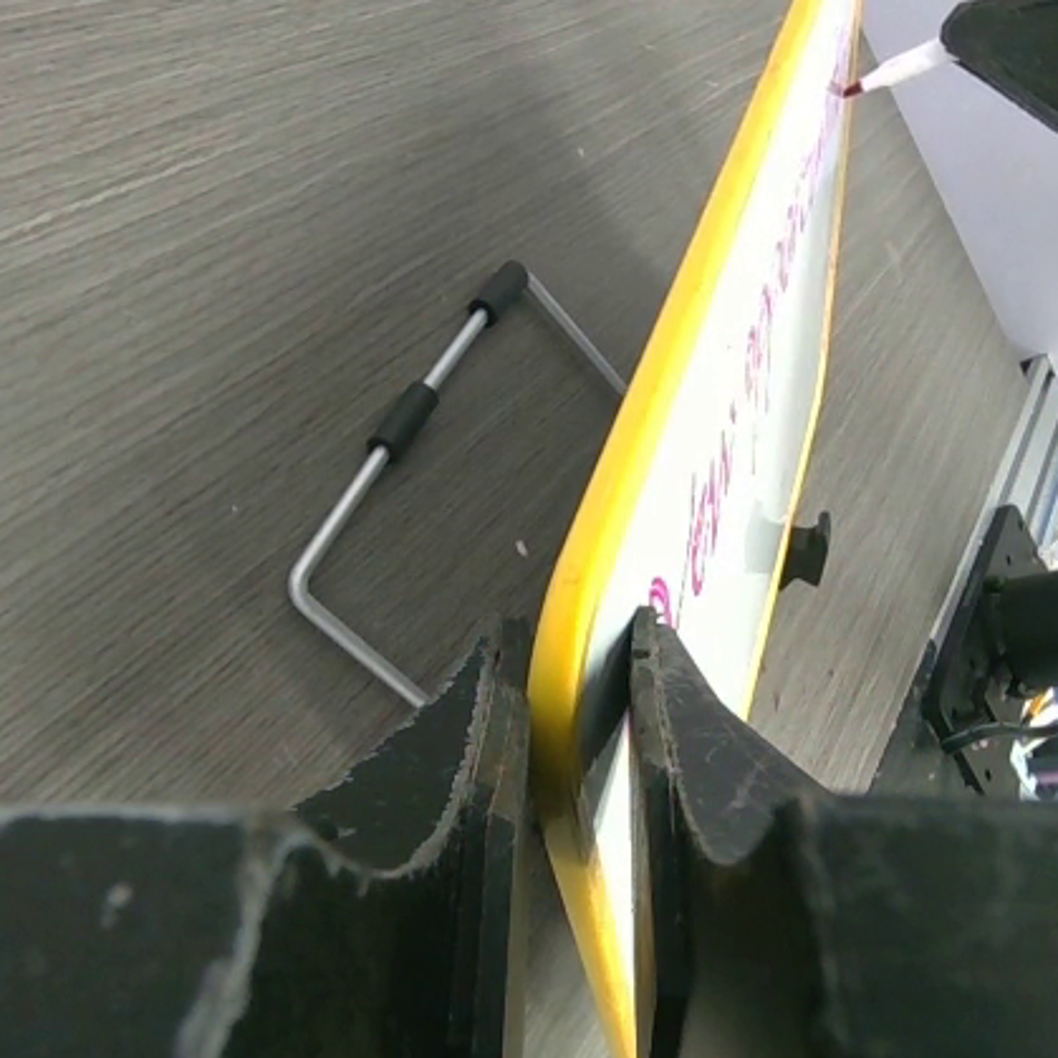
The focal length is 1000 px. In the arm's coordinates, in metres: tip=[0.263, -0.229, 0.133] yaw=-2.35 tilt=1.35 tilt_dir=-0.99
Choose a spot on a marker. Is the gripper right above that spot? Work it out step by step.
Marker: pixel (917, 61)
Going straight down, the gripper lands at: (223, 743)
Error right in the image ≈ 0.134 m
Error up in the image ≈ 0.209 m
Image right, in the arm's axes = (cos(yaw), sin(yaw)) = (cos(-2.35), sin(-2.35)) = (-0.703, -0.711)
Image up, in the arm's axes = (-sin(yaw), cos(yaw)) = (0.711, -0.703)
Move = error right × image right + error up × image up = 0.134 × (-0.703, -0.711) + 0.209 × (0.711, -0.703) = (0.054, -0.242) m
Target = tip + move = (0.263, -0.229) + (0.054, -0.242) = (0.317, -0.471) m
Length of the move = √(0.054² + (-0.242)²) = 0.248 m
Lined up (within 0.02 m)? 0.248 ≥ 0.02, so no
